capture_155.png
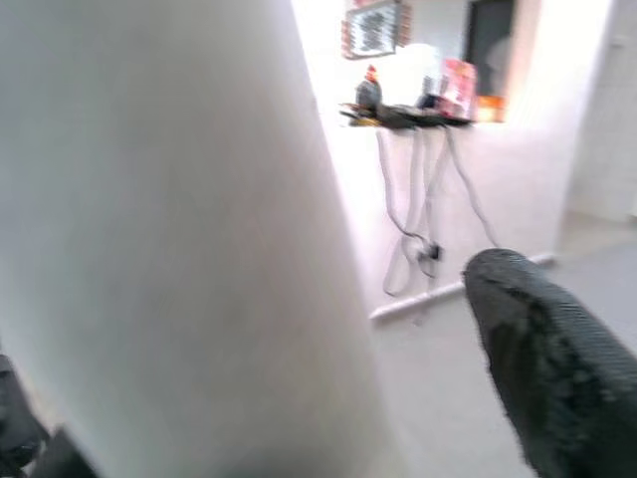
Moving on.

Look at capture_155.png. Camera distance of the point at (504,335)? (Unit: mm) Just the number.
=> 75
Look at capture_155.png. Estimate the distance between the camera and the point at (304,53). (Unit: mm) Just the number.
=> 101
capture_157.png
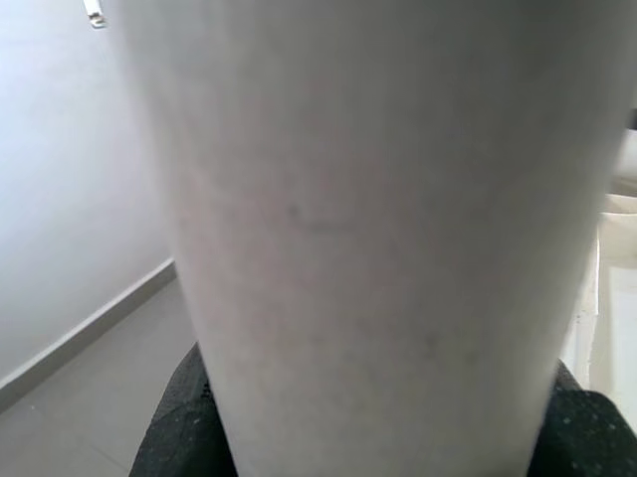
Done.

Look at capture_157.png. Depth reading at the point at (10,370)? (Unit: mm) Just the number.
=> 1031
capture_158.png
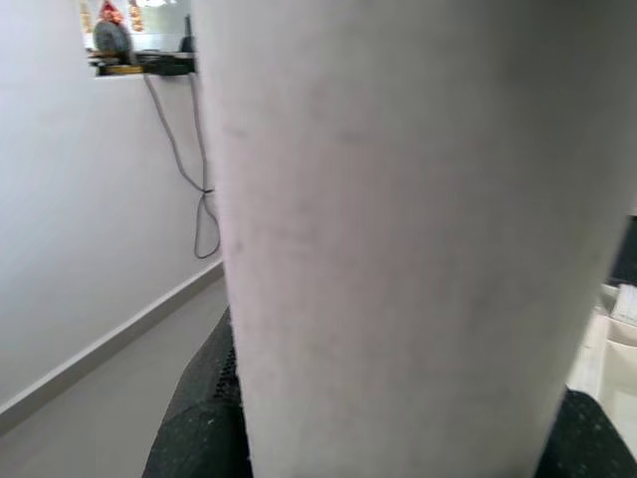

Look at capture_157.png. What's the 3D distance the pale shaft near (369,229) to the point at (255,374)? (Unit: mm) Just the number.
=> 29
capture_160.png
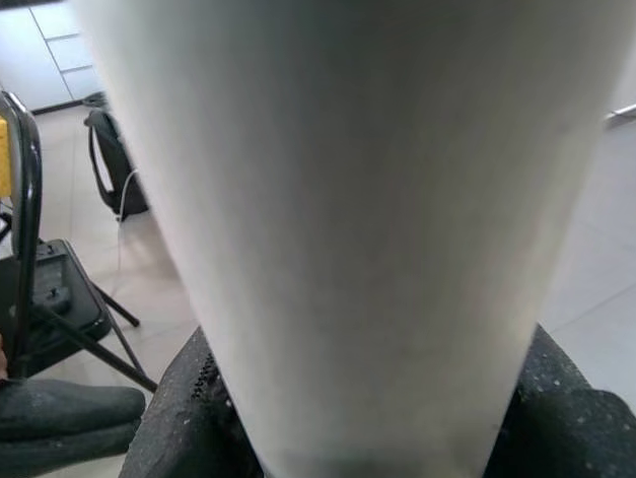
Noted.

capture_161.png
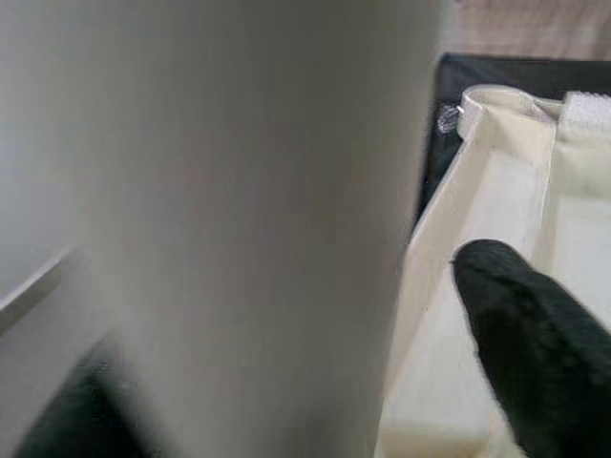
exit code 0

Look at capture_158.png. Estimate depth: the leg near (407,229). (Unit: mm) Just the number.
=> 48
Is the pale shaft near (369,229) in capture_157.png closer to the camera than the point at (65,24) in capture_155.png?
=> yes
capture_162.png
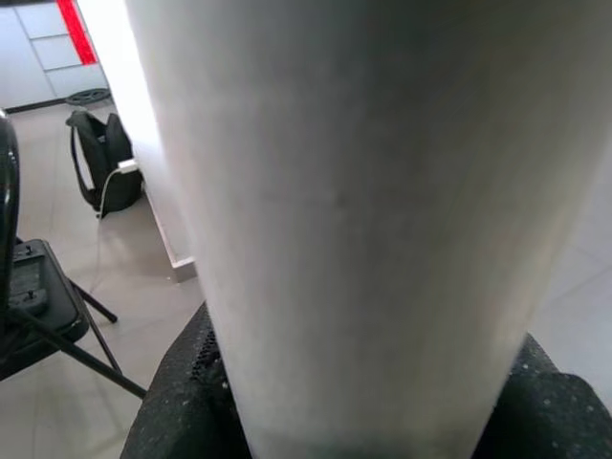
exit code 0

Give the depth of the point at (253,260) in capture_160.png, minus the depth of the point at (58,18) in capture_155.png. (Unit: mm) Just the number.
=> -28
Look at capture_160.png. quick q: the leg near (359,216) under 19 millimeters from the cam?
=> no
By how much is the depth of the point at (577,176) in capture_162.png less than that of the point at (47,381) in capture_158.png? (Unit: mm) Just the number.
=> 1034
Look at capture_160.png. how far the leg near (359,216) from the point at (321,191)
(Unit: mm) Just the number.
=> 5
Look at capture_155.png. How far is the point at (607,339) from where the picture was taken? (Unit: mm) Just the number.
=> 64
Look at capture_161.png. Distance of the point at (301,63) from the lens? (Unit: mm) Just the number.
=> 80
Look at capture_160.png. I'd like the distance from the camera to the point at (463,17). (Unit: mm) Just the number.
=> 39
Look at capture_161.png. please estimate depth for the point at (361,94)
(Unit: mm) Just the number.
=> 95
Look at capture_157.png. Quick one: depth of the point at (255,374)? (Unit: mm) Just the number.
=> 63
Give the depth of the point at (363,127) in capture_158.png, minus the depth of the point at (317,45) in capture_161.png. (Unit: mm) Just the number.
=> -35
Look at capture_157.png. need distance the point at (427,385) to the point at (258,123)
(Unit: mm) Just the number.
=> 46
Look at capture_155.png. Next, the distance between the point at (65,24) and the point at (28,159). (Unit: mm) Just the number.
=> 27
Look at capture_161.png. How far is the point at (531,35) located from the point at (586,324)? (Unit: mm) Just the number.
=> 1092
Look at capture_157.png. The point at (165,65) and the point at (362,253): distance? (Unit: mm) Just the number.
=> 38
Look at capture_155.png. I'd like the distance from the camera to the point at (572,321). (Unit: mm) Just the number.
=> 67
